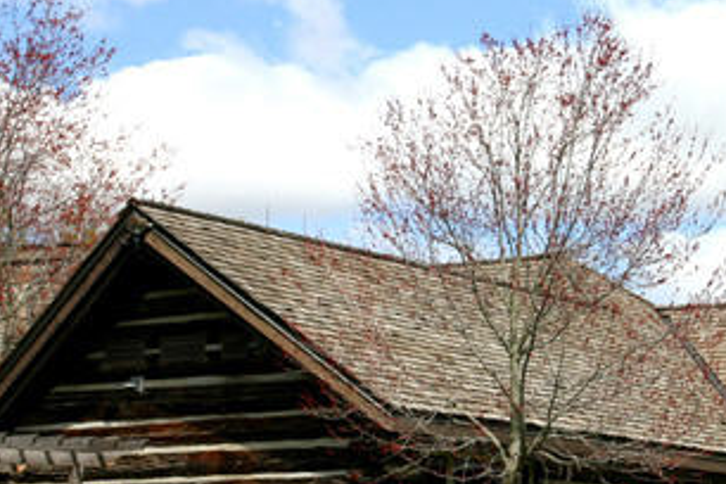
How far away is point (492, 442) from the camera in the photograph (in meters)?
21.9

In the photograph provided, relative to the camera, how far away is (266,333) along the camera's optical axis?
21.7 metres

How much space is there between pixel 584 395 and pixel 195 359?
17.4ft

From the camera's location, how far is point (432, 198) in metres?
20.9

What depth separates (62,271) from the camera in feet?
106

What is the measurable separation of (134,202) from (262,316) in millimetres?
2596

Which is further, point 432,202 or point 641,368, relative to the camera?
point 641,368

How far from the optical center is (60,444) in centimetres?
2217

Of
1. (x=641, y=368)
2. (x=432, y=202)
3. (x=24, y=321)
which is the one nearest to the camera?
(x=432, y=202)

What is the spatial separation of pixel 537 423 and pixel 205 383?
4.39 meters

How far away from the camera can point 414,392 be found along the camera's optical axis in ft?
71.5

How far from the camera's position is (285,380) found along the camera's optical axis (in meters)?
22.4

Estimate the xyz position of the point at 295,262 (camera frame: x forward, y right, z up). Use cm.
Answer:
(2441, -93, -28)

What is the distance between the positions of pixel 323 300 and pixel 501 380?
260 centimetres

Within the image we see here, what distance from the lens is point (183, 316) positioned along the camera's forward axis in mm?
23726

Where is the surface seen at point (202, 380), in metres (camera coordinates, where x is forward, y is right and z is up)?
(23.24, -2.10, -1.83)

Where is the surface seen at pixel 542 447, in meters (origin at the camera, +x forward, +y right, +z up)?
(22.24, 2.28, -2.62)

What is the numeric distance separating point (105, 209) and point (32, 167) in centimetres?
328

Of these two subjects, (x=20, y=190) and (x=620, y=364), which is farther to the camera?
(x=20, y=190)

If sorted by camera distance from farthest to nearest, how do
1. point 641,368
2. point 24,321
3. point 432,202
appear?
point 24,321 > point 641,368 > point 432,202

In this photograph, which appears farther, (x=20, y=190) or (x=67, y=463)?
(x=20, y=190)

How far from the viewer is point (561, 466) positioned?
23.9 m

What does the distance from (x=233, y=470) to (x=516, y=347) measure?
13.2 feet
